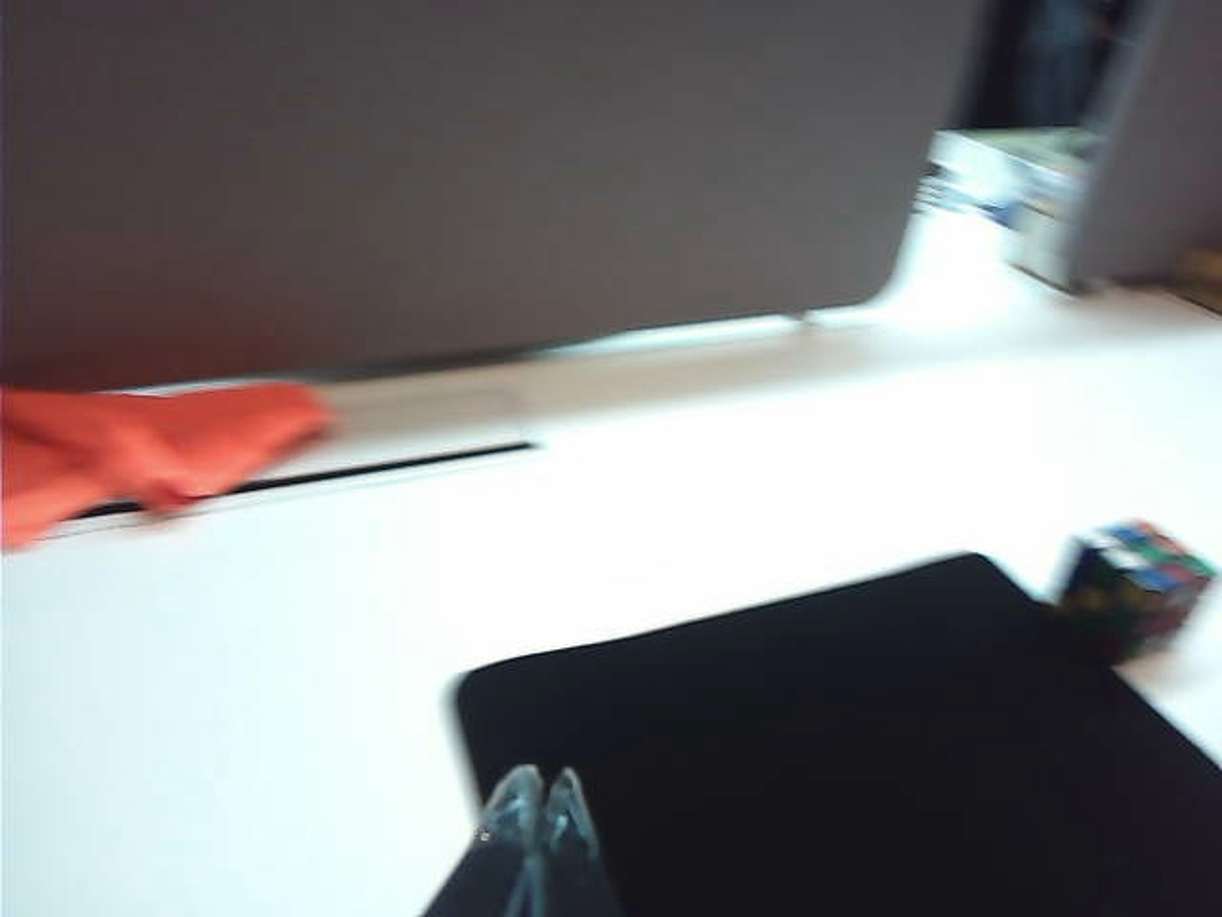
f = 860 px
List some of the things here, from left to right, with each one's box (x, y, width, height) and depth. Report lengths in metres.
- orange cloth: [0, 384, 328, 162]; 0.577 m
- gray desk divider panel: [4, 0, 972, 388]; 0.580 m
- black mouse pad: [456, 556, 766, 361]; 0.446 m
- rubik's cube: [1056, 522, 160, 141]; 0.485 m

